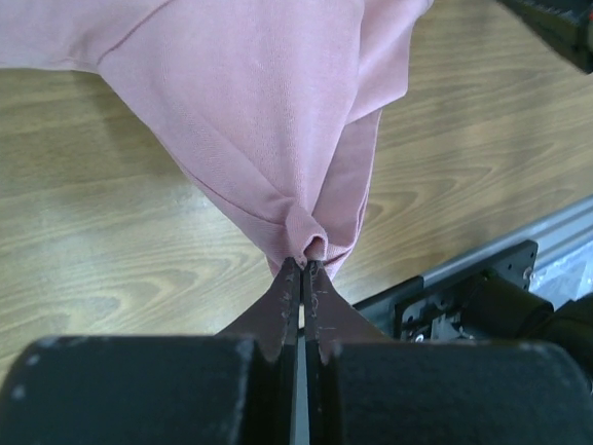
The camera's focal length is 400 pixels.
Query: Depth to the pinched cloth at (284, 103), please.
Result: Around 7.1 inches.
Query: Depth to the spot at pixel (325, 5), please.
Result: Around 7.5 inches.
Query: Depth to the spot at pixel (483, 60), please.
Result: Around 11.4 inches.
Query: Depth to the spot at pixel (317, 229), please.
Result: Around 5.6 inches.
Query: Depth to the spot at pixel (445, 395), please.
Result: Around 1.2 inches.
